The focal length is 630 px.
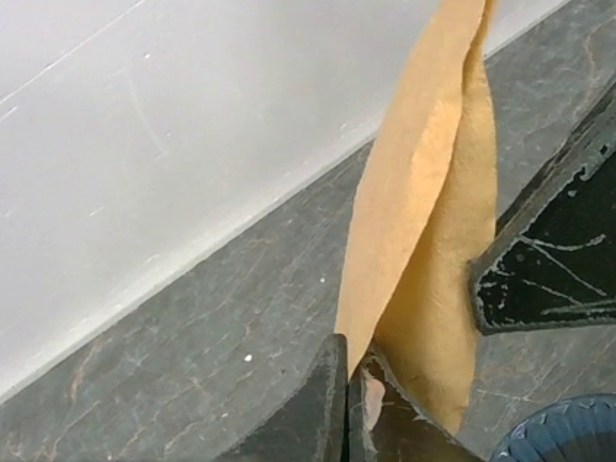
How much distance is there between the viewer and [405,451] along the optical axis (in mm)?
78

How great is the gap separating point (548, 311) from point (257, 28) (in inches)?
20.85

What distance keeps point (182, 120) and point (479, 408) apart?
0.380 meters

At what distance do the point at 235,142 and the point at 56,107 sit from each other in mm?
166

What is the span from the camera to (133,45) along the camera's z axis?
56.6 centimetres

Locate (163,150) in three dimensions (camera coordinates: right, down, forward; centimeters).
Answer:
(-13.8, -7.7, 63.0)

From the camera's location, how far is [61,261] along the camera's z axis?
2.165ft

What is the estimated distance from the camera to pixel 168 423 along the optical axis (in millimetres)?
572

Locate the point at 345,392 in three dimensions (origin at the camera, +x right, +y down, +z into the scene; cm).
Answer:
(0.6, 2.7, 10.4)

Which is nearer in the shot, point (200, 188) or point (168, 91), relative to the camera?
point (168, 91)

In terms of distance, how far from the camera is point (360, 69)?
2.145ft

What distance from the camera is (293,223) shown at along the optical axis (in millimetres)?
652

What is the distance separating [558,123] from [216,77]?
320 mm

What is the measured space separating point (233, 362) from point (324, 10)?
0.338m

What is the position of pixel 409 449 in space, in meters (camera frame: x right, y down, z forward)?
(0.013, 0.028, 0.079)

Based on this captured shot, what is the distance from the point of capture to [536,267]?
0.108 m

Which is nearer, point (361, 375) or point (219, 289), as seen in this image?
point (361, 375)

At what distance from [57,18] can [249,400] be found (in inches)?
13.80

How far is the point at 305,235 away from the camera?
63.5cm

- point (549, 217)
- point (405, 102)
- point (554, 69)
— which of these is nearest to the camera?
point (549, 217)

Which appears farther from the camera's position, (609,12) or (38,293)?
(38,293)

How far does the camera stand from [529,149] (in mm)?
568

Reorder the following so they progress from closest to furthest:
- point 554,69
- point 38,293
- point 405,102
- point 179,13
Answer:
point 405,102 → point 179,13 → point 554,69 → point 38,293
